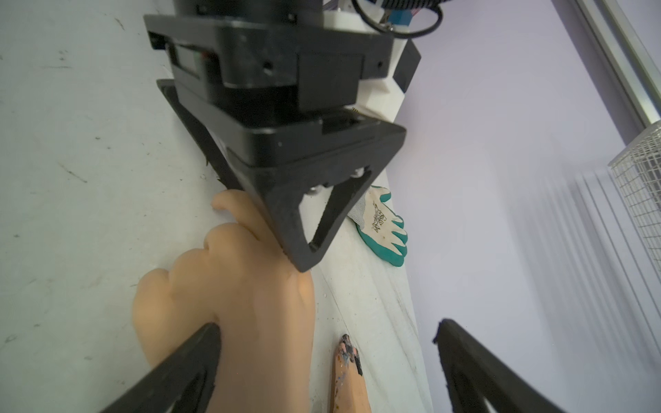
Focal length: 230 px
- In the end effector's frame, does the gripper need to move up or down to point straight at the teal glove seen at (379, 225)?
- down
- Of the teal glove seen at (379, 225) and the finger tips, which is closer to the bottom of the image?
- the finger tips
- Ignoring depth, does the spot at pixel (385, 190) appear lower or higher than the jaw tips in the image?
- higher
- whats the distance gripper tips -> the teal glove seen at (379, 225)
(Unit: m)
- 0.303 m
